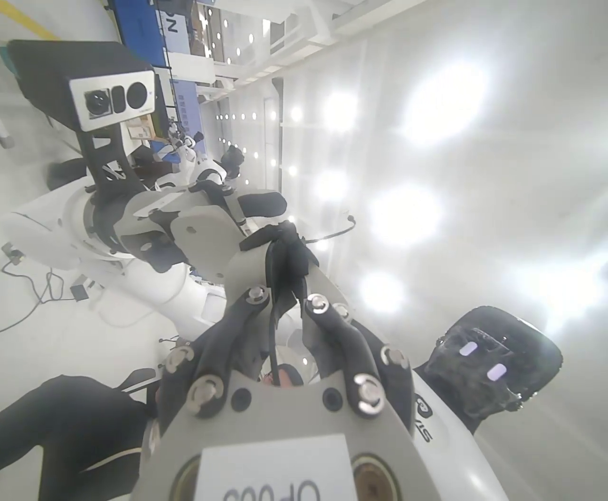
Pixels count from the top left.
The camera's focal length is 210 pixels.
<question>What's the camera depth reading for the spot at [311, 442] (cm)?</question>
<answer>5</answer>
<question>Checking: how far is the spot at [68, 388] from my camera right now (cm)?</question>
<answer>64</answer>
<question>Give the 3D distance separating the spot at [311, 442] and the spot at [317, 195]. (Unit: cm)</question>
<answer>591</answer>
